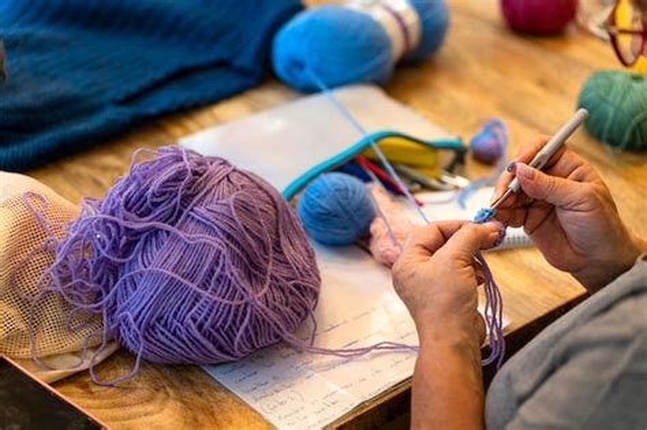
Prompt: Give your best guess for how wide the tangled yarn at pixel (189, 261) is.
Response: I'd put it at 196 mm.

Prompt: Ignore everything else; how wide is the blue yarn ball at pixel (336, 209)?
Response: I'd put it at 66 mm.

